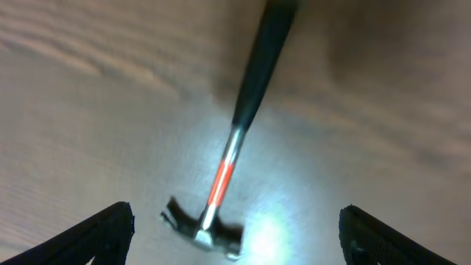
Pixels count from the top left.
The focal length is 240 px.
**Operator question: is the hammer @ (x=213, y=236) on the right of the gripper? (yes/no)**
no

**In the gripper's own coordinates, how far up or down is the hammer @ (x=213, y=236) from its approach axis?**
down by 7.6 cm

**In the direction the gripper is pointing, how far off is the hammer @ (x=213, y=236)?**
5.6 cm

